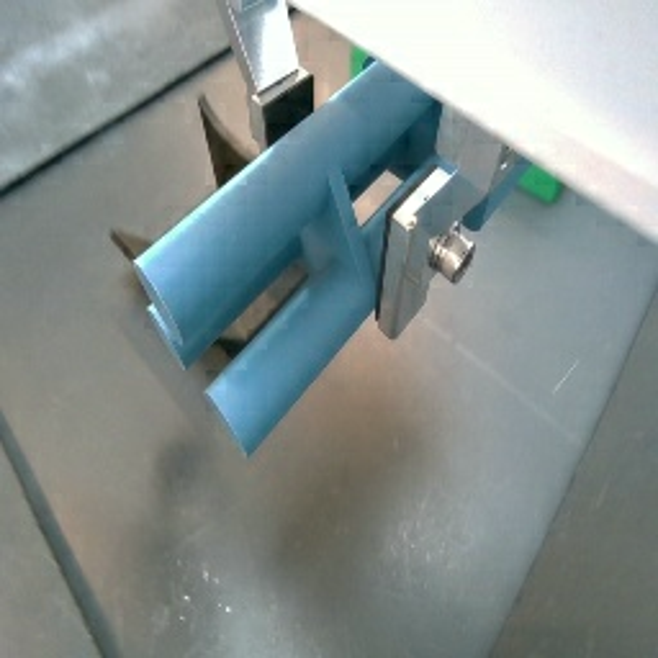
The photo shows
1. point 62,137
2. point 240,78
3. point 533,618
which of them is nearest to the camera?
point 533,618

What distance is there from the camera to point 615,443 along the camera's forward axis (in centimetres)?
22.9

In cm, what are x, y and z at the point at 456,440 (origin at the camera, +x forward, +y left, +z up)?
(25.5, -8.6, -5.3)

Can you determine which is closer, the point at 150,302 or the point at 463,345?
the point at 463,345

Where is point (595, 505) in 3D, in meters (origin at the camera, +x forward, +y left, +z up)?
(0.211, -0.146, -0.070)

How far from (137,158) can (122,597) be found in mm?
324

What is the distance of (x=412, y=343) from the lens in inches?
11.45

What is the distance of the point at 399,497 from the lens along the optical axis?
0.787ft

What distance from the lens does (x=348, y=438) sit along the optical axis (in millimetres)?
259

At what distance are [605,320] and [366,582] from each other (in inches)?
8.89

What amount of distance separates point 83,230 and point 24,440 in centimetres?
16.1

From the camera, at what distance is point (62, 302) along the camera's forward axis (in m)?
0.327

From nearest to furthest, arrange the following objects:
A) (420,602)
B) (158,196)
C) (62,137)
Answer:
(420,602) < (158,196) < (62,137)

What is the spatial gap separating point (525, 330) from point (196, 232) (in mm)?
264

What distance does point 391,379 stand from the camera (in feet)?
0.911

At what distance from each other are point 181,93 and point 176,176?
0.401 ft

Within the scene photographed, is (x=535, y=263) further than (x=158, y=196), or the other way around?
(x=158, y=196)

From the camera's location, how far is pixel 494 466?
0.245 meters

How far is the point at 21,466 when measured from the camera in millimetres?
262

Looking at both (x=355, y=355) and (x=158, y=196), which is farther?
(x=158, y=196)

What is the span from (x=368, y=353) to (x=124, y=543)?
0.179 m

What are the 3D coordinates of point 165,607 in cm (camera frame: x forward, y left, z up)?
(21.8, 8.5, -11.5)

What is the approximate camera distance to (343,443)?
258 mm
